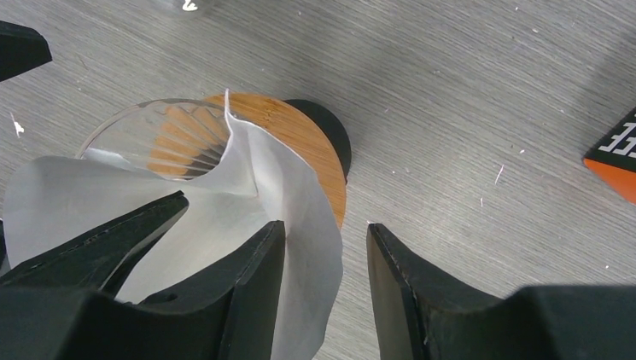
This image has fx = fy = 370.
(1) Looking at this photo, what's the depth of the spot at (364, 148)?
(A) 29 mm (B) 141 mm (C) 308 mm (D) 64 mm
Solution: C
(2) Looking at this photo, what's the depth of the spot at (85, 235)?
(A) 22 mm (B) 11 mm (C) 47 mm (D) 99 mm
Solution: D
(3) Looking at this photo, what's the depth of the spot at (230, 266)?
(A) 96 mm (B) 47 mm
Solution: A
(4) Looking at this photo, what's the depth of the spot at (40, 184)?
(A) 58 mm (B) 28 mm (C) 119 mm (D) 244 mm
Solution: C
